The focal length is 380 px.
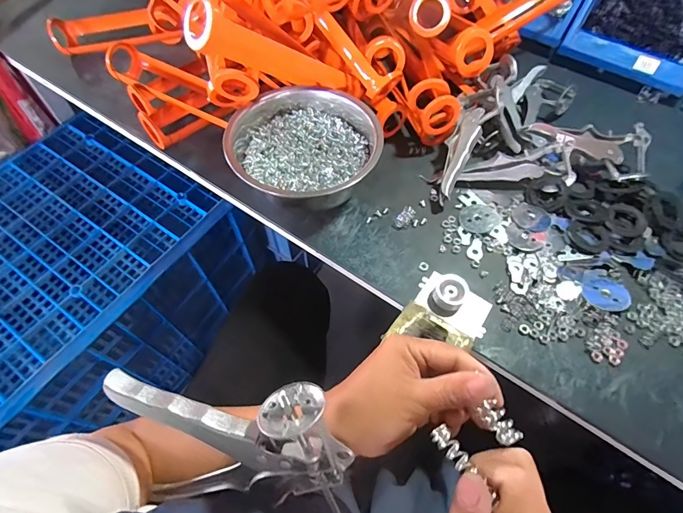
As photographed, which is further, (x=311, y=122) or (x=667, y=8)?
(x=667, y=8)

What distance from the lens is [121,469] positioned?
0.262m

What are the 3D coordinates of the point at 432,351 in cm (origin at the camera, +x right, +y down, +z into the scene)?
(6.5, 6.7, 27.3)

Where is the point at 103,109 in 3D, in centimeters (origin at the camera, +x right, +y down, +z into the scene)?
(-36.4, -22.5, 58.9)

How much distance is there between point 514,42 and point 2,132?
1.023 m

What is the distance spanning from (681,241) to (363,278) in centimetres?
39.5

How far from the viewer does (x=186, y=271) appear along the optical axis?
2.380ft

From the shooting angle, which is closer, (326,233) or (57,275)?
(326,233)

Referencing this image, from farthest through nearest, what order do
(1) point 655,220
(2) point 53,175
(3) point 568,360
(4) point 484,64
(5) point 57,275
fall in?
(2) point 53,175
(5) point 57,275
(4) point 484,64
(1) point 655,220
(3) point 568,360

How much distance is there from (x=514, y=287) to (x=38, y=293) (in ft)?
2.441

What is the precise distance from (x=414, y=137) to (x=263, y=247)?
0.510m

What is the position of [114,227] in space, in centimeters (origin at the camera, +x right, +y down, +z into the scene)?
(-42.5, -5.4, 72.0)

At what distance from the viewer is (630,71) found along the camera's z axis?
0.604 m

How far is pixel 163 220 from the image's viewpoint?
0.722 meters

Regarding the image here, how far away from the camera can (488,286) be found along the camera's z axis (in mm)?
441

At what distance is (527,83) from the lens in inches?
22.08

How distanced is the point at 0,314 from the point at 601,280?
884 millimetres

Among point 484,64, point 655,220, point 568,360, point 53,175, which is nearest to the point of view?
point 568,360

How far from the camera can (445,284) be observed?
419 millimetres

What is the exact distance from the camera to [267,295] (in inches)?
24.72

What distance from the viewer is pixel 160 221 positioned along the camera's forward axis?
2.361ft

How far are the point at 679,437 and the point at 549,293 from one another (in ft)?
0.559
